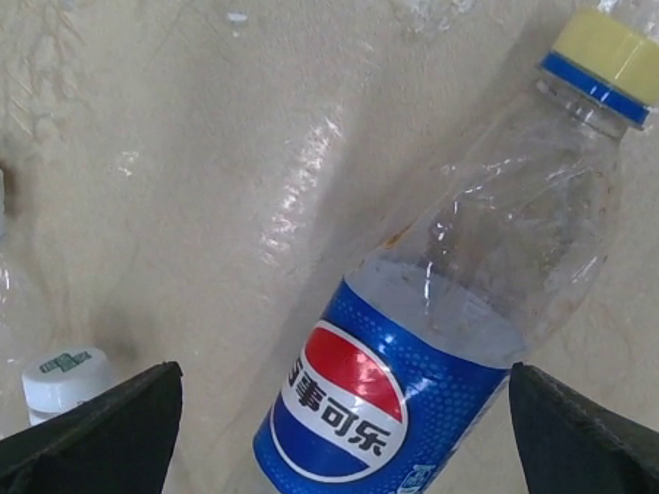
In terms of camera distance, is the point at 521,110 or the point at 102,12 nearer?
the point at 521,110

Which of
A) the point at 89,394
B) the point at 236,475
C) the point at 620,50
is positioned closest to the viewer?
the point at 620,50

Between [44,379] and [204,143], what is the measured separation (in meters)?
0.103

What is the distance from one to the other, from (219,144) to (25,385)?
0.371 ft

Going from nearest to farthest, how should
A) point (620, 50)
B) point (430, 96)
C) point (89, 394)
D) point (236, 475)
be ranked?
point (620, 50) < point (430, 96) < point (89, 394) < point (236, 475)

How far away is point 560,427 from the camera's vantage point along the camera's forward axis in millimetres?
103

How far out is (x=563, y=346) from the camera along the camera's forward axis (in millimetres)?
198

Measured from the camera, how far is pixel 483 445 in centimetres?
22.1

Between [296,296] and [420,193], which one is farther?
[296,296]

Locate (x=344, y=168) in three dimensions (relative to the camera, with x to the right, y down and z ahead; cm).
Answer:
(0.5, -2.6, 19.4)

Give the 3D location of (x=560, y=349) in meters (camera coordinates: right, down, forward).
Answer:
(0.084, 0.037, 0.198)

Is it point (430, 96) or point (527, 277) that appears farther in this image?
point (430, 96)

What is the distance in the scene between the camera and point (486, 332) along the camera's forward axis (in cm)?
15.3

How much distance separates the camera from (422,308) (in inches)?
6.01

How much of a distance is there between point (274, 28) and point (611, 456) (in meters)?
0.156

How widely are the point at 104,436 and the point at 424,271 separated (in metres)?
0.087

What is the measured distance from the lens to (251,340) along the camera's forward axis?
0.230m

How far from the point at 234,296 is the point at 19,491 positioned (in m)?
0.145

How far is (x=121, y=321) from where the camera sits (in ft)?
0.795

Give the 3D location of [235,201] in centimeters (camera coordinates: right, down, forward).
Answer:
(-3.3, -1.6, 20.9)

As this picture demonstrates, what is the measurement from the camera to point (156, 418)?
0.130m

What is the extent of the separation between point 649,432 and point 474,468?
0.490ft

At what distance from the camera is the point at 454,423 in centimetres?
16.5
